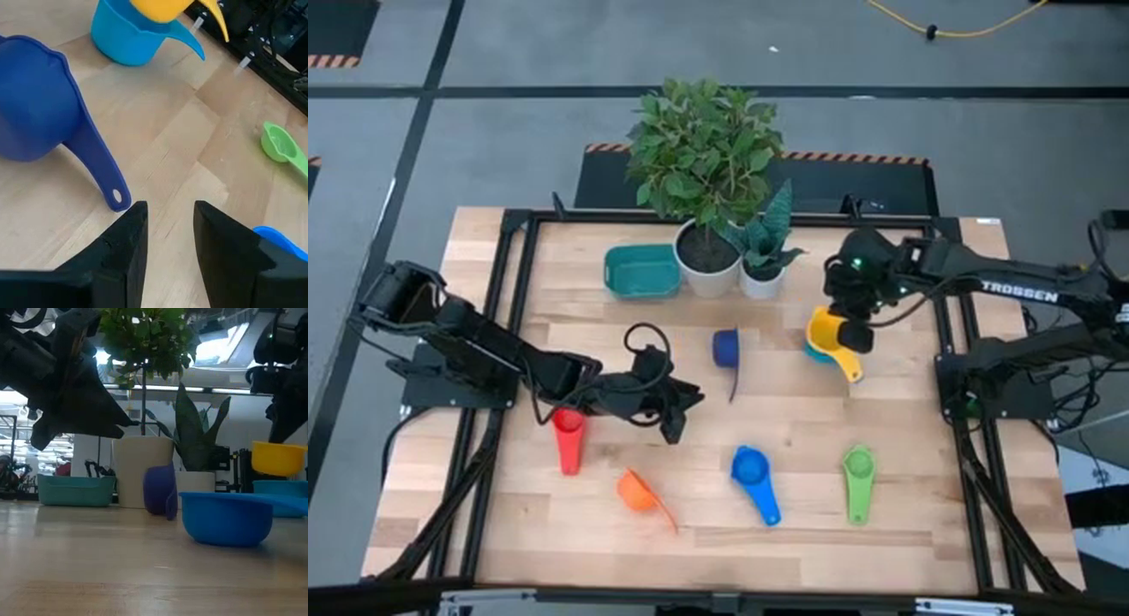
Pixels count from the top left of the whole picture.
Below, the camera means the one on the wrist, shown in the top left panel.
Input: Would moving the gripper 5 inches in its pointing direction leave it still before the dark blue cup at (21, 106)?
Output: No
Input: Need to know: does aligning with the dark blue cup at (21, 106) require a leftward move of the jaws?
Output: Yes
